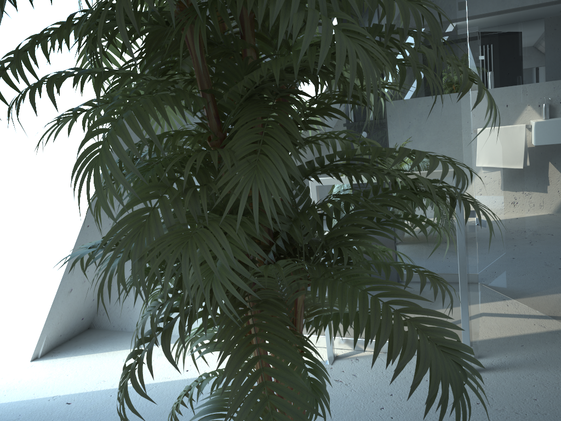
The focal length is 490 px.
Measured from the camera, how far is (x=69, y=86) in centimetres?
216

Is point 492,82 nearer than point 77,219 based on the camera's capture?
No

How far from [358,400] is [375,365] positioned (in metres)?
0.29

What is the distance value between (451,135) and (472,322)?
1.07m

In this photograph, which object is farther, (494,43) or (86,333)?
(86,333)

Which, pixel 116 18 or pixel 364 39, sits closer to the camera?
pixel 116 18

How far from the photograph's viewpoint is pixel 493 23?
2.56m

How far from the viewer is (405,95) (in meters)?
2.03

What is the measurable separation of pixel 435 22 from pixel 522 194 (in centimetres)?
208

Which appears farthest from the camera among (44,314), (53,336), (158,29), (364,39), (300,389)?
(53,336)

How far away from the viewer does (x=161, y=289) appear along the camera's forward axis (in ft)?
3.29

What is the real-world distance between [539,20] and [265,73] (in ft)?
6.74

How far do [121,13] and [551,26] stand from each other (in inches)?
88.2

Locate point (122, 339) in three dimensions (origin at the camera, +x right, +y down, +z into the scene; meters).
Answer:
(-0.91, 0.74, 2.82)

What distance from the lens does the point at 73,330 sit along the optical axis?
2.87 metres

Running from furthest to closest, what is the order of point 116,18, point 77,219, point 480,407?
1. point 77,219
2. point 480,407
3. point 116,18

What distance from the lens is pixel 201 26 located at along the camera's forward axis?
793 millimetres

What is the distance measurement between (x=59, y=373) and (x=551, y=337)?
7.91ft

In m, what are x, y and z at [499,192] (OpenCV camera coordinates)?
(1.22, -0.10, 2.72)

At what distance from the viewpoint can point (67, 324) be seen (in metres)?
2.76

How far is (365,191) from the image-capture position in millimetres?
1068

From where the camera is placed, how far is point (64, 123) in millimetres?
1009

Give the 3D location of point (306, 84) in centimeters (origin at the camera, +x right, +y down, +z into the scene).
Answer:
(12, -57, 219)
